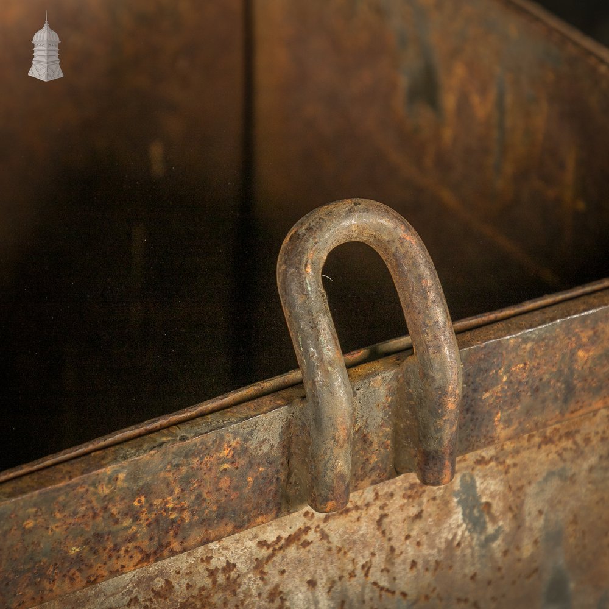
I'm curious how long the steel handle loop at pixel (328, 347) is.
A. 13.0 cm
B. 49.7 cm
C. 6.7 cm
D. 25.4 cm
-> A
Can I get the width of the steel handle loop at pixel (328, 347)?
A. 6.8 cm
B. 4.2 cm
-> A
